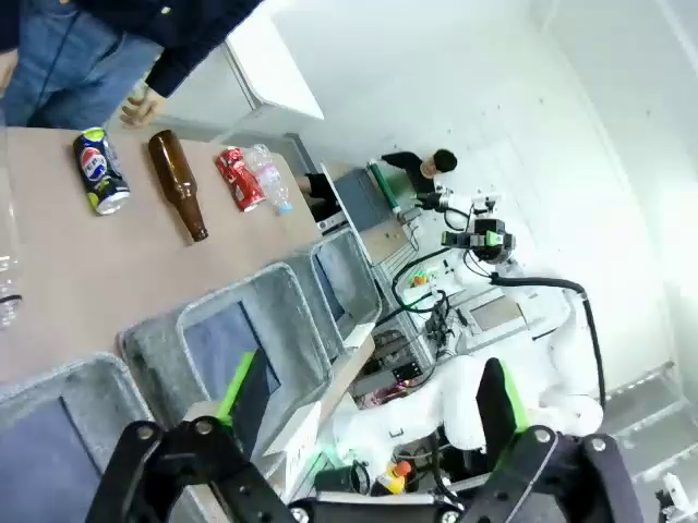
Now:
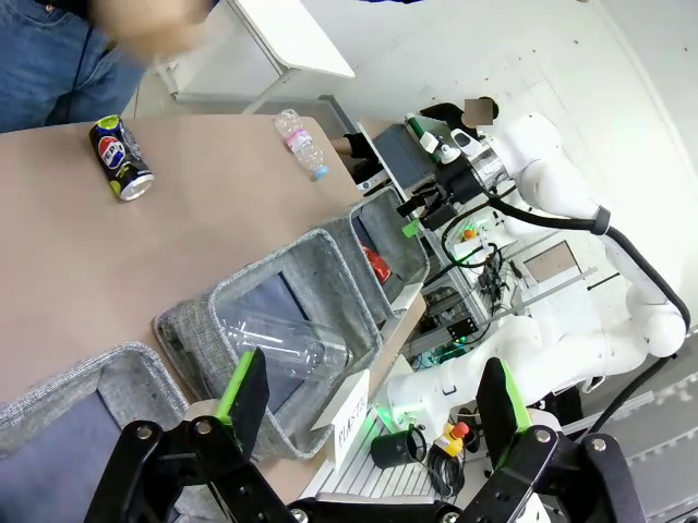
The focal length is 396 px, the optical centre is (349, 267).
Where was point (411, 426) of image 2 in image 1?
[355, 462]
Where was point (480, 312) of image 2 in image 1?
[425, 356]
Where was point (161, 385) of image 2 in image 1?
[128, 397]
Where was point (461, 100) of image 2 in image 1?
[421, 150]
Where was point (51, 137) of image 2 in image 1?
[37, 140]
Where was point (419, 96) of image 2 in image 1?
[382, 142]
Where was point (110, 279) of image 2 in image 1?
[80, 289]
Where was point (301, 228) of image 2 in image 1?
[263, 261]
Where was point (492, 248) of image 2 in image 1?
[440, 295]
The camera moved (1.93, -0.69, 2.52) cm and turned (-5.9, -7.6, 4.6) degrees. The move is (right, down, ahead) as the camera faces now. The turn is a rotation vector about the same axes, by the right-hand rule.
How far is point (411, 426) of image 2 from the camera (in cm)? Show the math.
In image 1: (355, 462)
Lens distortion: too large to triangulate
Depth by eye: about 84.5 cm
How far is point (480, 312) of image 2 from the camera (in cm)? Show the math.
In image 1: (425, 356)
Lens distortion: small
Corrected for the turn = (425, 356) rotated by (5.9, 7.6, -4.6) degrees = (485, 308)
Parallax in x = 485 - 480 = 5 px, too small to triangulate
Depth by eye: about 198.6 cm
